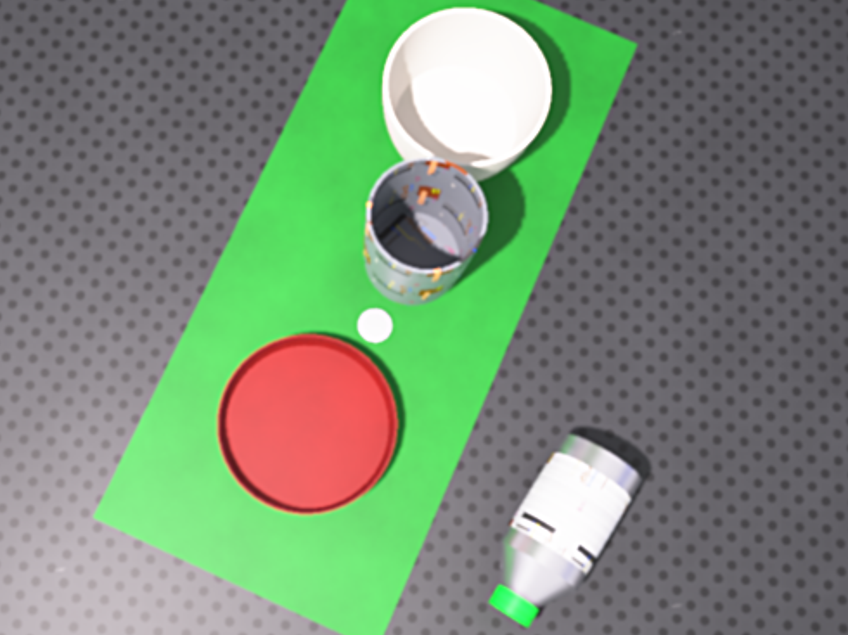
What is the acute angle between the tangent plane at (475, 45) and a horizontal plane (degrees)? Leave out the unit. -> 81
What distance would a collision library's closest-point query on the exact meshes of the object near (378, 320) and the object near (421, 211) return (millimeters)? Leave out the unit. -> 10
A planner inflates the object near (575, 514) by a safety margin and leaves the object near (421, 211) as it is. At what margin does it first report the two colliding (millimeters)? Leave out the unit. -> 126
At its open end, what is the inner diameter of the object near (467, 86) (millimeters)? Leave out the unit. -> 108
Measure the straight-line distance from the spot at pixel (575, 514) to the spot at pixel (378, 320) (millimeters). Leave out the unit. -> 191
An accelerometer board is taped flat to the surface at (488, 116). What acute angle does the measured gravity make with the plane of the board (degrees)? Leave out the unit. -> 90
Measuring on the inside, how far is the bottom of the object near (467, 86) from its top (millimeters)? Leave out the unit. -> 69
